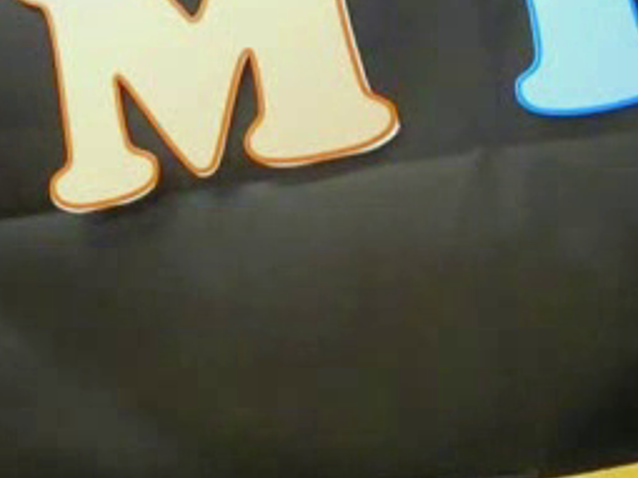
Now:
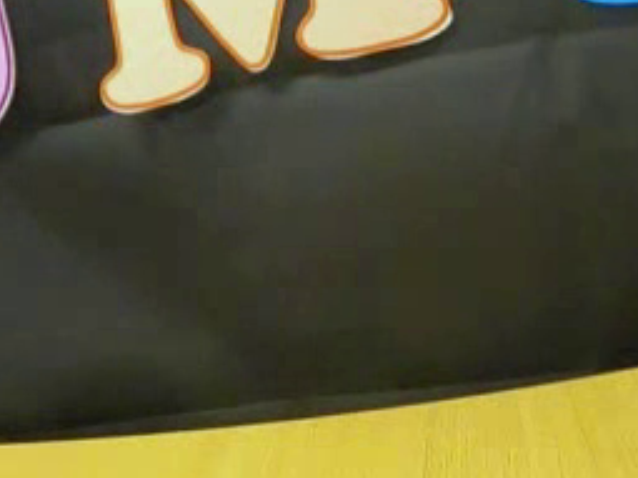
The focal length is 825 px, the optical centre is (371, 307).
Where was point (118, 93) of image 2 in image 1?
[67, 192]
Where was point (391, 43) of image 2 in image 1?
[337, 152]
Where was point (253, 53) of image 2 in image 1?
[201, 158]
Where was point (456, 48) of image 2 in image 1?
[401, 159]
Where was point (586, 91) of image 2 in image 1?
[529, 203]
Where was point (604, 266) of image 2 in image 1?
[543, 373]
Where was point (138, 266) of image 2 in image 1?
[83, 363]
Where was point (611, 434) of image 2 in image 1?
out of view
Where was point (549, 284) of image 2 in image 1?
[488, 390]
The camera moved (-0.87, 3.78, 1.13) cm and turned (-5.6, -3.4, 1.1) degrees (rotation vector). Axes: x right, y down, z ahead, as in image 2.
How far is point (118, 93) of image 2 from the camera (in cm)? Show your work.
Same point in image 1: (67, 192)
Lens distortion: too large to triangulate
Depth by eye ≈ 77.9 cm
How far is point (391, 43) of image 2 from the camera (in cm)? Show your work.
Same point in image 1: (337, 152)
Lens distortion: too large to triangulate
Depth by eye ≈ 73.5 cm
